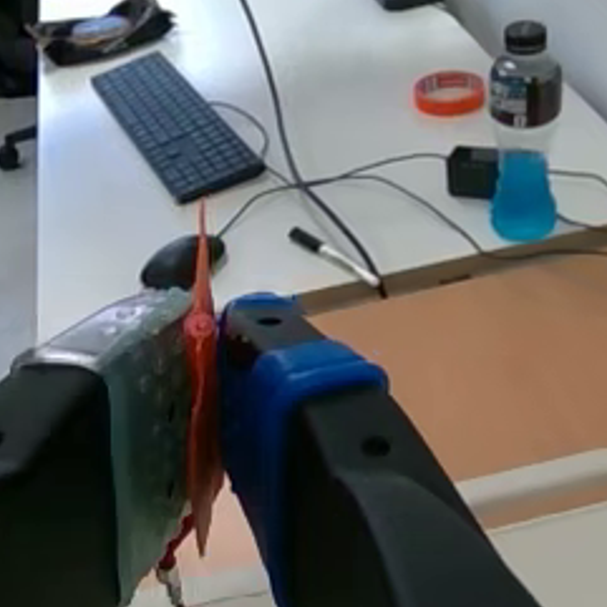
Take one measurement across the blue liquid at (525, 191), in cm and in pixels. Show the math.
Real size ≈ 9.3 cm
Edges: (525, 152), (525, 240)
Size in the image = 240 - 152 = 88 px
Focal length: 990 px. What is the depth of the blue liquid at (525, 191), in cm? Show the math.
Depth = focal length * real size / size in the image = 990 * 9.3 / 88 = 104.6 cm
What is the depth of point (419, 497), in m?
0.082
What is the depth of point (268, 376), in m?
0.106
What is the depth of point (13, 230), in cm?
252.3
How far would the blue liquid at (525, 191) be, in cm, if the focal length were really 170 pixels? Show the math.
Depth = focal length * real size / size in the image = 170 * 9.3 / 88 = 18.0 cm
